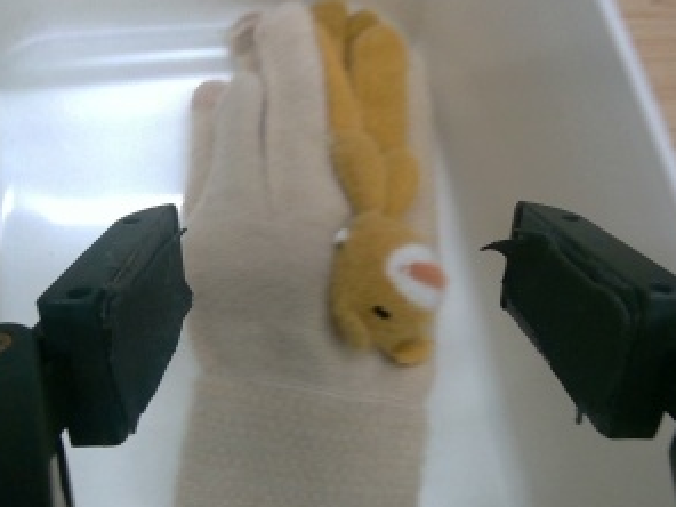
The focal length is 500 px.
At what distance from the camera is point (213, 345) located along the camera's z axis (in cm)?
15.9

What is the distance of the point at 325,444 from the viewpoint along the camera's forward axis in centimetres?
15.5

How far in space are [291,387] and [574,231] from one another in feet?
0.327

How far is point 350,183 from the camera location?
17.2 centimetres

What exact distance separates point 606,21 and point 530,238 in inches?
9.33

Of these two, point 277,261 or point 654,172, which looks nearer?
point 277,261

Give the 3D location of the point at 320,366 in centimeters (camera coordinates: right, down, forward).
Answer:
(-0.6, 3.6, 16.0)

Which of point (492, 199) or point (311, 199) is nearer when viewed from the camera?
point (311, 199)

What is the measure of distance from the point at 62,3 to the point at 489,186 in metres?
0.197

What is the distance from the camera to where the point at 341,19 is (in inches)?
8.27

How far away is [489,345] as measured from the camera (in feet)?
0.681

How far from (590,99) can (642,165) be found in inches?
1.66

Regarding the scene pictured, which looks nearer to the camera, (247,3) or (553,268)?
(553,268)

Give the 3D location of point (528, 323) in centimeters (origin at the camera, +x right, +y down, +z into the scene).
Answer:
(3.7, 1.3, 9.8)

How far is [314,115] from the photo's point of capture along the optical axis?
178 millimetres

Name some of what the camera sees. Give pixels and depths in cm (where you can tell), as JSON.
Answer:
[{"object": "small yellow plush animal", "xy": [377, 204]}, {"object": "cream knit glove", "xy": [286, 318], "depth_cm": 16.1}]

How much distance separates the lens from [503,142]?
0.236 metres

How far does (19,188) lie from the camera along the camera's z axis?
183 mm
